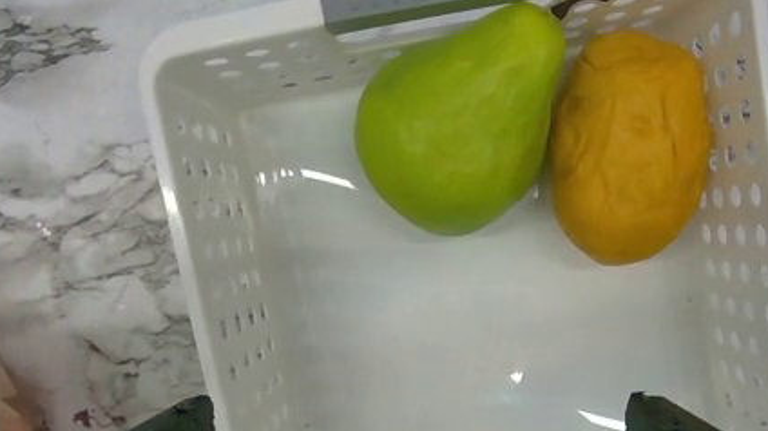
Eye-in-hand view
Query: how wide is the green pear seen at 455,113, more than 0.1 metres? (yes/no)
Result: no
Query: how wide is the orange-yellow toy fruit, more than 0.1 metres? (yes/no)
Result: no
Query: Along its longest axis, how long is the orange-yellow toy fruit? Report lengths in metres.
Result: 0.086
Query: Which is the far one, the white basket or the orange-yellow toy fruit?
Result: white basket
